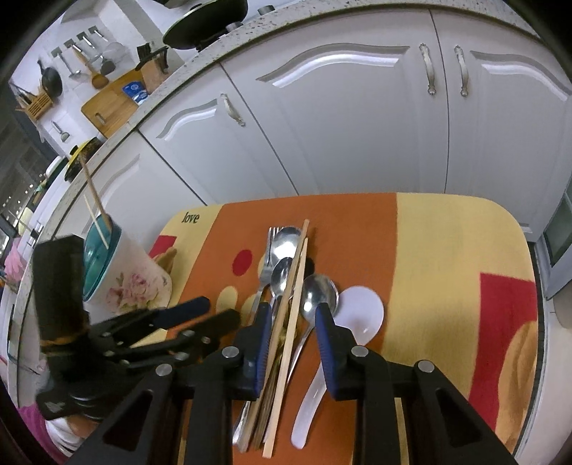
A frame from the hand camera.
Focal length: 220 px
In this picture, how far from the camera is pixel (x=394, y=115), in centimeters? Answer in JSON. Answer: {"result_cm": 35.3}
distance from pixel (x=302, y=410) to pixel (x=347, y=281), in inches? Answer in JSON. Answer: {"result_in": 4.7}
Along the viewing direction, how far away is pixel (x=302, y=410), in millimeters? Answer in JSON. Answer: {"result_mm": 143}
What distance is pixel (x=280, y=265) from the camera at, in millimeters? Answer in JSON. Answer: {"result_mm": 217}
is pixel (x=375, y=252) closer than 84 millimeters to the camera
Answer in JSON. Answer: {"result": false}
